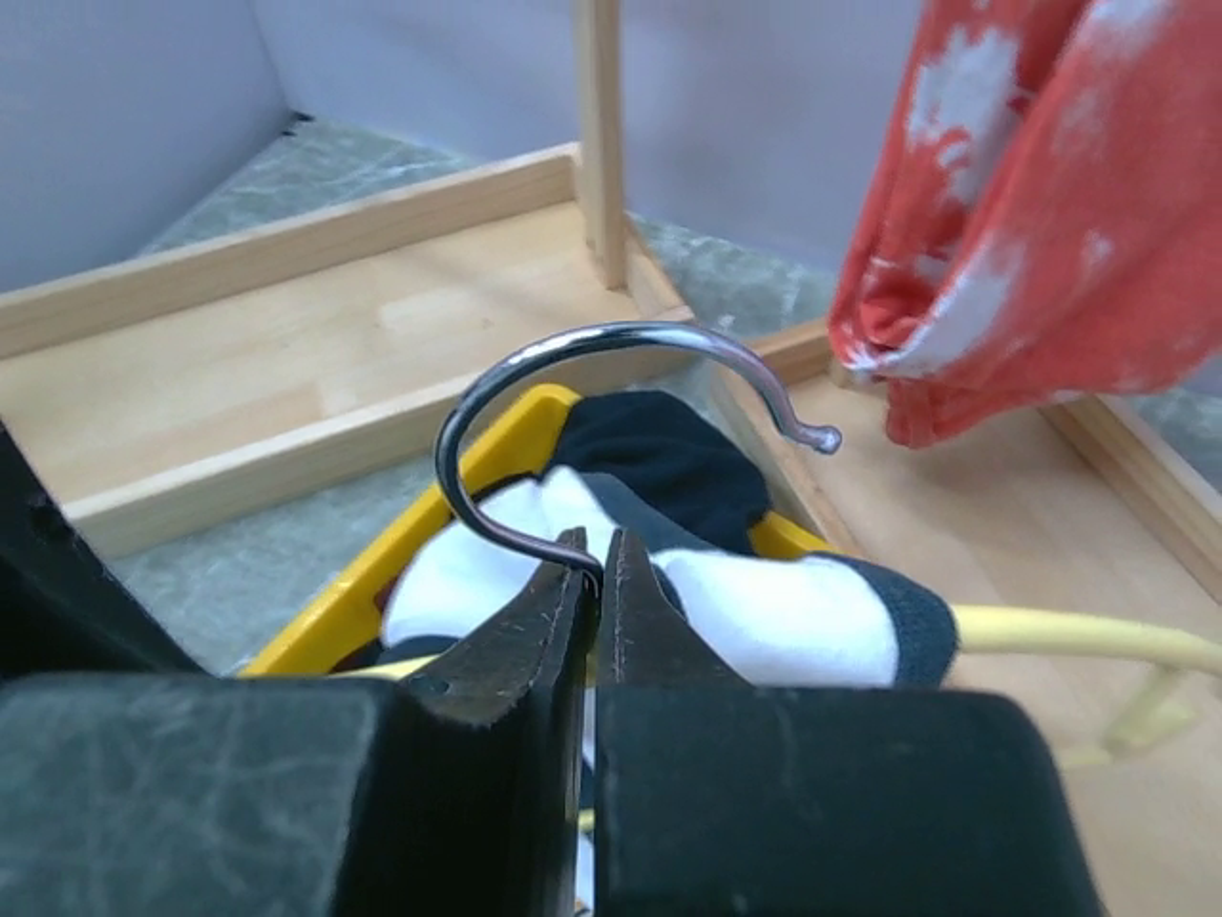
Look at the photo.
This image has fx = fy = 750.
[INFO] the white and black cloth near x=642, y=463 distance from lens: 42.7cm
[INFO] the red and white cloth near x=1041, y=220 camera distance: 28.5cm
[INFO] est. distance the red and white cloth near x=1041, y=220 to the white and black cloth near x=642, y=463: 22.7cm
